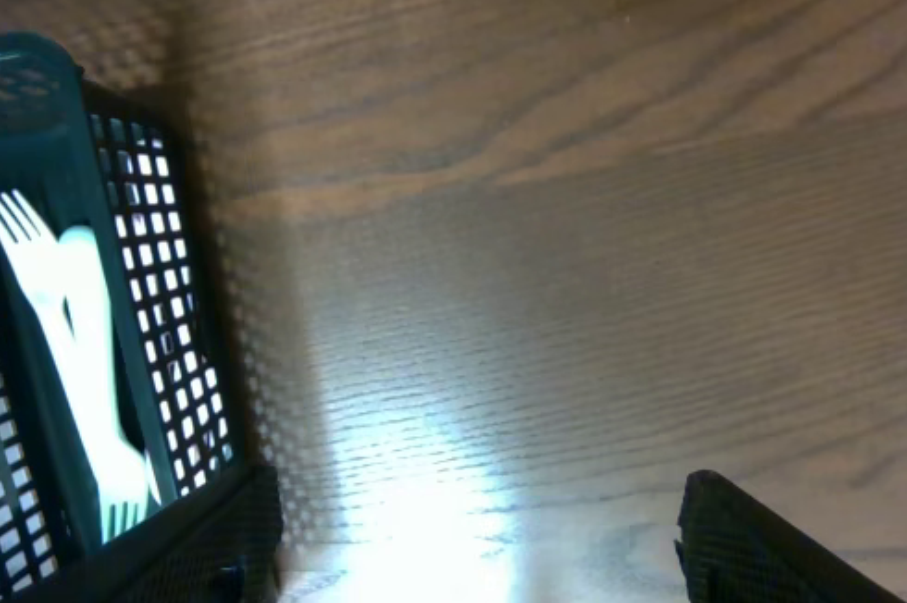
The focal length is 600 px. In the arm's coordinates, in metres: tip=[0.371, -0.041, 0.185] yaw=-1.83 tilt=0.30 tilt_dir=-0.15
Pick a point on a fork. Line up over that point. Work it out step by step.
Fork: at (47, 274)
Going straight down, the gripper lands at: (492, 312)
Gap right in the picture ≈ -0.216 m
Gap up in the picture ≈ 0.017 m
Picture right, in the arm's axes = (cos(yaw), sin(yaw)) = (cos(-1.83), sin(-1.83)) = (-0.256, -0.967)
Picture up, in the arm's axes = (-sin(yaw), cos(yaw)) = (0.967, -0.256)
Move = gap right × picture right + gap up × picture up = -0.216 × (-0.256, -0.967) + 0.017 × (0.967, -0.256) = (0.072, 0.205) m
Goal = tip + move = (0.371, -0.041) + (0.072, 0.205) = (0.443, 0.164) m
Length of the move = √(0.072² + 0.205²) = 0.217 m
Lined up before moving (within 0.02 m)? 0.217 ≥ 0.02, so no
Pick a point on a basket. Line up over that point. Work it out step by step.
Basket: at (2, 123)
Going straight down, the gripper lands at: (492, 312)
Gap right in the picture ≈ -0.217 m
Gap up in the picture ≈ 0.086 m
Picture right, in the arm's axes = (cos(yaw), sin(yaw)) = (cos(-1.83), sin(-1.83)) = (-0.256, -0.967)
Picture up, in the arm's axes = (-sin(yaw), cos(yaw)) = (0.967, -0.256)
Move = gap right × picture right + gap up × picture up = -0.217 × (-0.256, -0.967) + 0.086 × (0.967, -0.256) = (0.139, 0.188) m
Goal = tip + move = (0.371, -0.041) + (0.139, 0.188) = (0.510, 0.147) m
Length of the move = √(0.139² + 0.188²) = 0.234 m
Lined up before moving (within 0.02 m)? 0.234 ≥ 0.02, so no
